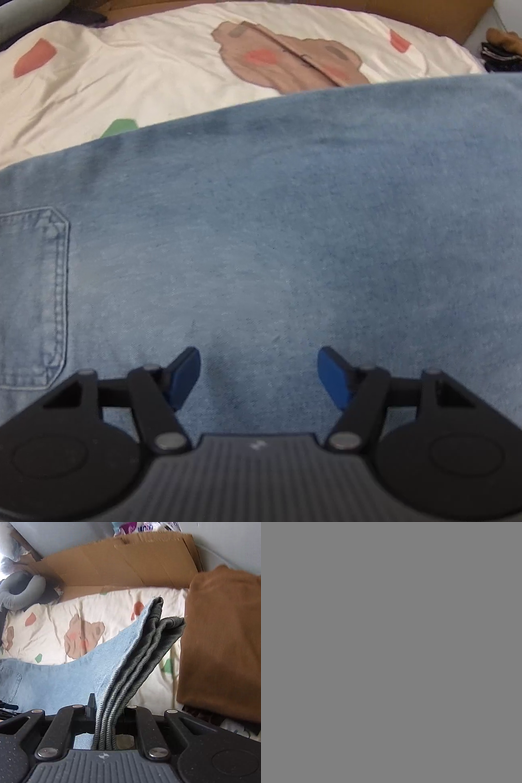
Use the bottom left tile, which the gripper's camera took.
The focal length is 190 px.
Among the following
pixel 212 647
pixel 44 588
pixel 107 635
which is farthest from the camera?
pixel 44 588

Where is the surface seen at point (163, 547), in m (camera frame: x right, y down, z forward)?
(0.095, -0.278, 0.444)

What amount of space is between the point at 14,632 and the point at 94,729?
40.42 inches

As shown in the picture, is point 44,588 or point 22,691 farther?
point 44,588

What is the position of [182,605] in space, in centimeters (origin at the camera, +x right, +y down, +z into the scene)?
(15.7, -13.9, 54.1)

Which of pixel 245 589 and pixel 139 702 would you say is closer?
pixel 245 589

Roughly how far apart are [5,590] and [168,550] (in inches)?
36.81

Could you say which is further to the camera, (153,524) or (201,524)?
(153,524)

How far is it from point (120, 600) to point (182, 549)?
1.083ft

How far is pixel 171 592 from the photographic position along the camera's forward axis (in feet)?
1.932

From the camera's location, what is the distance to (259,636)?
0.316 meters

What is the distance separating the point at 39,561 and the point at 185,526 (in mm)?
797

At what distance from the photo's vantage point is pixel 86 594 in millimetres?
856

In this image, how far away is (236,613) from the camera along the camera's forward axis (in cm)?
33.6

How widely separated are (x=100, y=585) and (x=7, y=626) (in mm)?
602

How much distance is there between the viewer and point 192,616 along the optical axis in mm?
372

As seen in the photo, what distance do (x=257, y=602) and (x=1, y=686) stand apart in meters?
0.989

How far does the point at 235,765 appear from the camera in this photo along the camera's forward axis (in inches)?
1.97

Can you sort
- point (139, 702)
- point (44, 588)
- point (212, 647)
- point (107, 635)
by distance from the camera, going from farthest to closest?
point (44, 588) → point (107, 635) → point (139, 702) → point (212, 647)

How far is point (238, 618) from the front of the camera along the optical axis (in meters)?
0.331

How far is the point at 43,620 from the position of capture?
86.0 centimetres

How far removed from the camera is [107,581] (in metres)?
0.781

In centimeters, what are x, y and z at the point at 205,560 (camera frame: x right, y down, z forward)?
(22.0, -25.7, 45.9)
